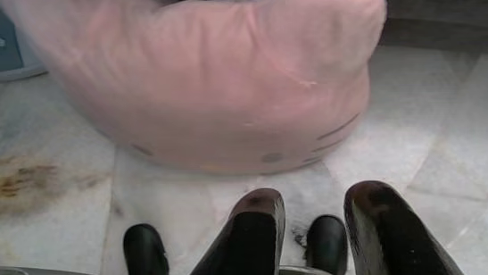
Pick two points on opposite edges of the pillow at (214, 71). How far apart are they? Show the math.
Actual size ~ 39.6 cm
Edges: (39, 56), (368, 85)
Size in the image = sqrt((368 - 39)**2 + (85 - 56)**2) = 330 px
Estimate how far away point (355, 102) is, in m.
0.485
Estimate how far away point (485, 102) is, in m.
0.637
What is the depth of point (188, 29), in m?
0.362
